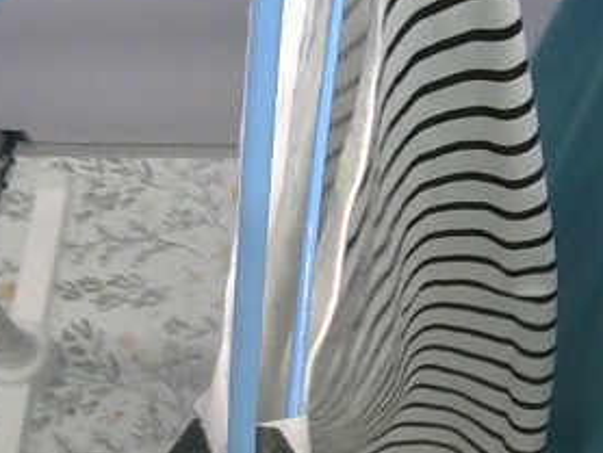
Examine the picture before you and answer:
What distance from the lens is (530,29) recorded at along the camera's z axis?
2.332 feet

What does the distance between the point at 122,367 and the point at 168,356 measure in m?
0.039

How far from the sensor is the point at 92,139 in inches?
33.42

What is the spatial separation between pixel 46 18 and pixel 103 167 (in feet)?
0.476

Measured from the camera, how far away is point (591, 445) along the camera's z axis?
17.85 inches

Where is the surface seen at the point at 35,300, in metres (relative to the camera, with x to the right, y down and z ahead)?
(-0.226, 0.062, 0.710)

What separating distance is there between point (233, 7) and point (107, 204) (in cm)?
21.1

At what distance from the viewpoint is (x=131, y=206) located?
2.561 feet

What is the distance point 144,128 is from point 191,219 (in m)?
0.120

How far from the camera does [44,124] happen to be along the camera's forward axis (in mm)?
839

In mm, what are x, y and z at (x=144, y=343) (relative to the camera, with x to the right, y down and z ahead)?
(-131, 97, 697)

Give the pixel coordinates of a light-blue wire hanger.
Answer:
[263, 137]

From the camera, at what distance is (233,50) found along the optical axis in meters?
0.746

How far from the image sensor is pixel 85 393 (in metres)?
0.674

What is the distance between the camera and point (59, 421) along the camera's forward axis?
66.1 cm
